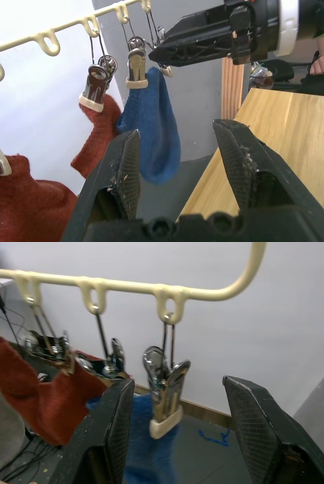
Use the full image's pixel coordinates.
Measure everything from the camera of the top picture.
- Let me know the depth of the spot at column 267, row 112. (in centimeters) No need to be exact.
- 46 cm
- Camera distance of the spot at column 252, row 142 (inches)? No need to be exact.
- 3 in
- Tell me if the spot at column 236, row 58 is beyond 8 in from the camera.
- no
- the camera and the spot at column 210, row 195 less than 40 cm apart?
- yes
